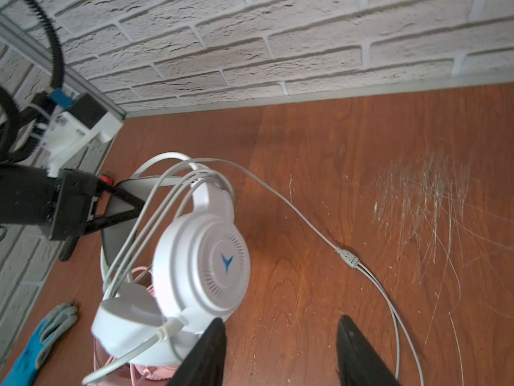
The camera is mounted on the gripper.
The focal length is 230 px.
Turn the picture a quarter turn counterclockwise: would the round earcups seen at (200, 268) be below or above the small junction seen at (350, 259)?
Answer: Below.
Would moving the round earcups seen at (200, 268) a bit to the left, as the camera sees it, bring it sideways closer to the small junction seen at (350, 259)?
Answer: No.
